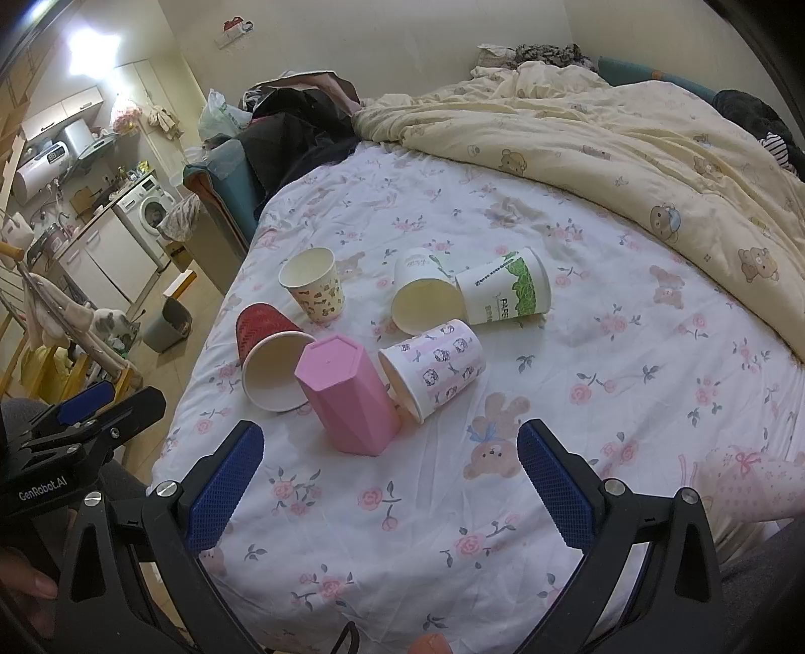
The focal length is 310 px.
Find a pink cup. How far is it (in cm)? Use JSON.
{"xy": [339, 380], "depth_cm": 19.8}
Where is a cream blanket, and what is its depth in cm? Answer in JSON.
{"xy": [543, 105], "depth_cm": 57.0}
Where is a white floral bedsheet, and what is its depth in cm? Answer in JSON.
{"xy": [647, 369], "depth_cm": 21.1}
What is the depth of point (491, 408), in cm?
24.8
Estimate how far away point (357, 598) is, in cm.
16.1
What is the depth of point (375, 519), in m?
0.211
